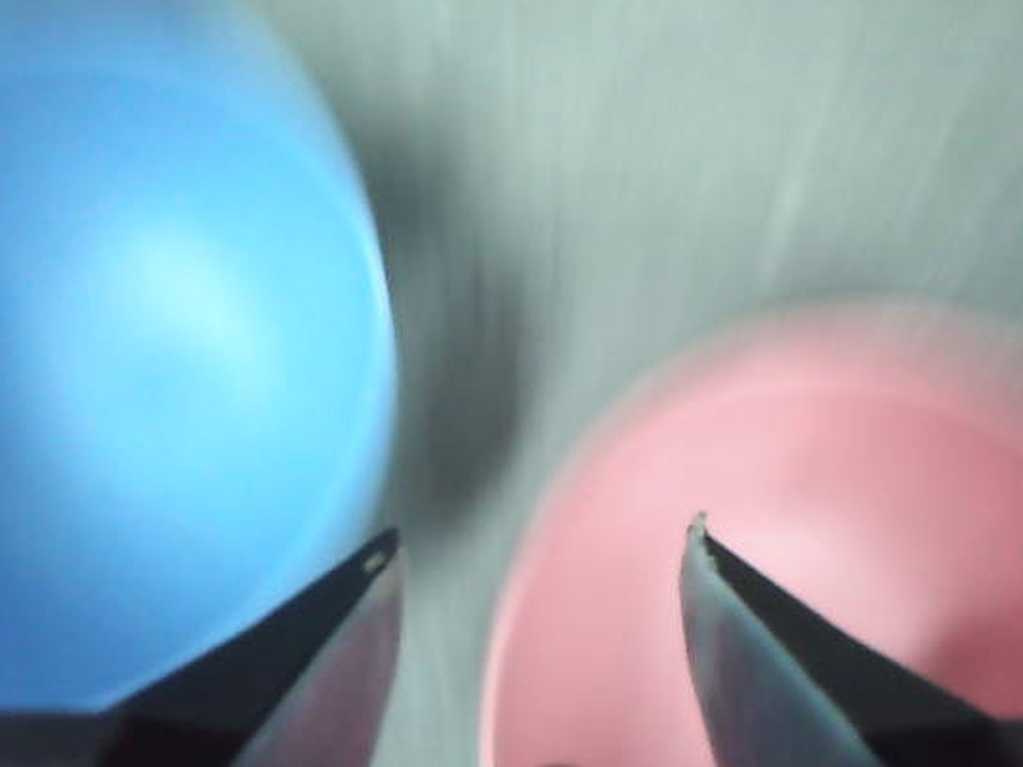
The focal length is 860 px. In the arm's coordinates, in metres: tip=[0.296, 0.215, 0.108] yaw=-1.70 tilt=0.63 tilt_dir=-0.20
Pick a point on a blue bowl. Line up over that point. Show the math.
Blue bowl: pixel (132, 352)
Going straight down, the gripper lands at: (522, 574)
Error right in the image ≈ -0.106 m
Error up in the image ≈ 0.058 m
Image right, in the arm's axes = (cos(yaw), sin(yaw)) = (cos(-1.70), sin(-1.70)) = (-0.129, -0.992)
Image up, in the arm's axes = (-sin(yaw), cos(yaw)) = (0.992, -0.129)
Move = error right × image right + error up × image up = -0.106 × (-0.129, -0.992) + 0.058 × (0.992, -0.129) = (0.071, 0.098) m
Goal = tip + move = (0.296, 0.215) + (0.071, 0.098) = (0.367, 0.313) m
Length of the move = √(0.071² + 0.098²) = 0.121 m
Lined up to begin with (within 0.02 m)? 0.121 ≥ 0.02, so no
